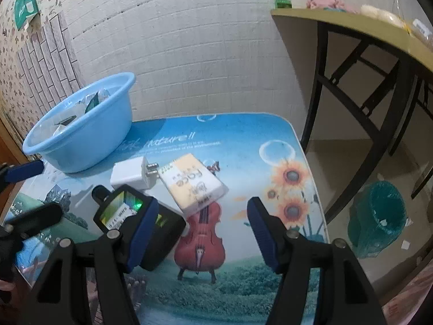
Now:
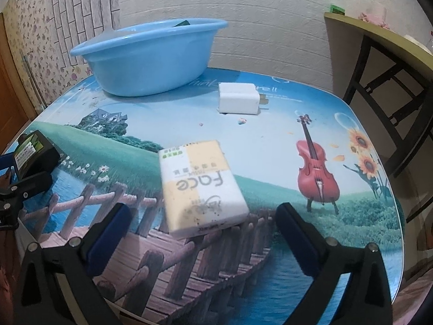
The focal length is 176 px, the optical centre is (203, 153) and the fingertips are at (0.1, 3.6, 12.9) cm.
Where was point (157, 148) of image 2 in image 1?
[84, 224]
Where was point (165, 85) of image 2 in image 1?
[95, 159]
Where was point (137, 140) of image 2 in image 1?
[74, 216]
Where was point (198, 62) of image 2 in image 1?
[120, 127]
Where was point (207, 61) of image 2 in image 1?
[131, 119]
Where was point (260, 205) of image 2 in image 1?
[137, 271]
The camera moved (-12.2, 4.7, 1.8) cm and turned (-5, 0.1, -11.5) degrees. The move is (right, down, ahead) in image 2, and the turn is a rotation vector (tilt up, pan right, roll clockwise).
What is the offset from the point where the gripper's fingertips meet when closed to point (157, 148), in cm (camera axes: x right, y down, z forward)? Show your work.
Same point in image 1: (84, 224)
Lens distortion: too large to triangulate
Depth by eye ≈ 15.9 cm
Right of the camera = (x - centre x) * depth / focal length = (157 - 203) * 15.9 / 176 = -4.2 cm
Down from the camera = (y - centre y) * depth / focal length = (148 - 153) * 15.9 / 176 = -0.5 cm
Offset = (right, down, depth) - fingertips = (-4.2, -0.5, 15.9) - (0.1, 3.6, 12.9) = (-4.3, -4.1, 3.0) cm
Would the fingertips close on that exact spot? no
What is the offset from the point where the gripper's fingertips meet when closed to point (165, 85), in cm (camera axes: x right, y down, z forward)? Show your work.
Same point in image 1: (95, 159)
Lens distortion: too large to triangulate
Depth by eye ≈ 21.5 cm
Right of the camera ≈ -5.0 cm
Down from the camera ≈ -8.8 cm
Offset = (right, down, depth) - fingertips = (-5.0, -8.8, 21.5) - (0.1, 3.6, 12.9) = (-5.1, -12.4, 8.6) cm
Would the fingertips close on that exact spot? no
